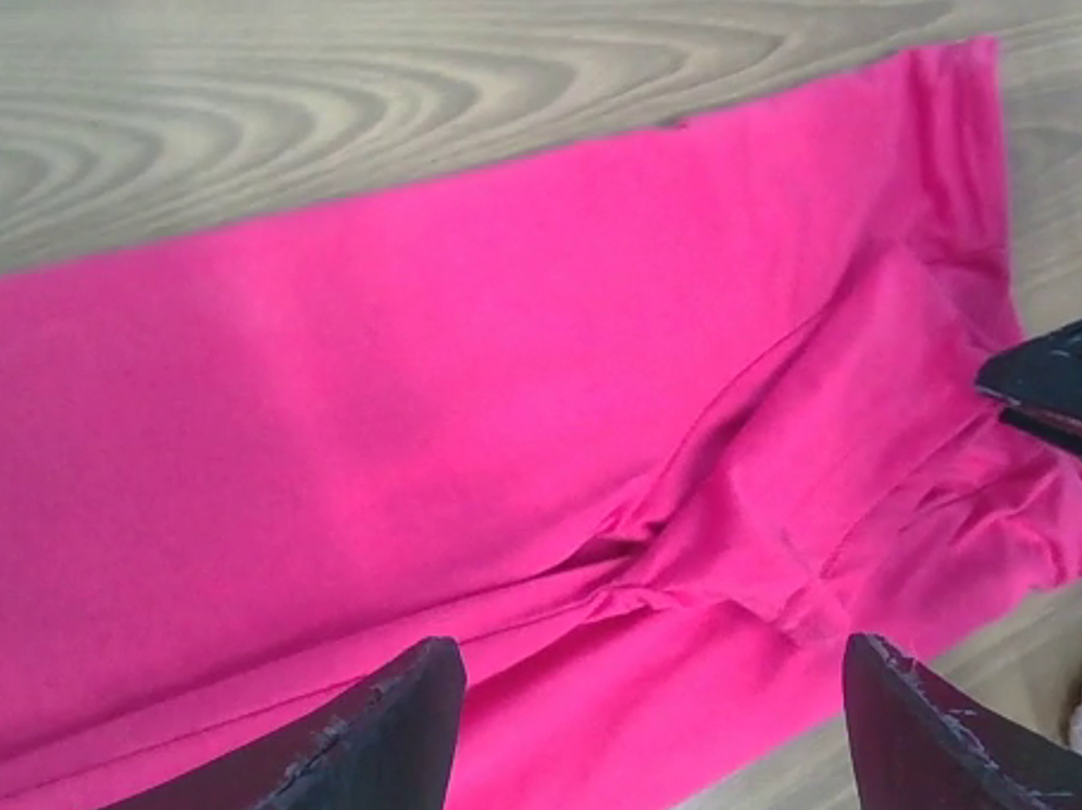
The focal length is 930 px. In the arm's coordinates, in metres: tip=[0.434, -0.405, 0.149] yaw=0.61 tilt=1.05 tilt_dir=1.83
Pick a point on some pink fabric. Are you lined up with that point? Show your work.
Pink fabric: at (620, 415)
Spot straight below the gripper: (418, 625)
Offset right in the picture ≈ 0.063 m
Offset up in the picture ≈ 0.064 m
Picture right, in the arm's axes = (cos(yaw), sin(yaw)) = (cos(0.61), sin(0.61)) = (0.820, 0.573)
Picture up, in the arm's axes = (-sin(yaw), cos(yaw)) = (-0.573, 0.820)
Move = offset right * picture right + offset up * picture up = 0.063 * (0.820, 0.573) + 0.064 * (-0.573, 0.820) = (0.015, 0.089) m
New position = tip + move = (0.434, -0.405) + (0.015, 0.089) = (0.449, -0.316) m
Distance to move = sqrt(0.015^2 + 0.089^2) = 0.090 m
Lined up (within 0.02 m)? 0.090 >= 0.02, so no
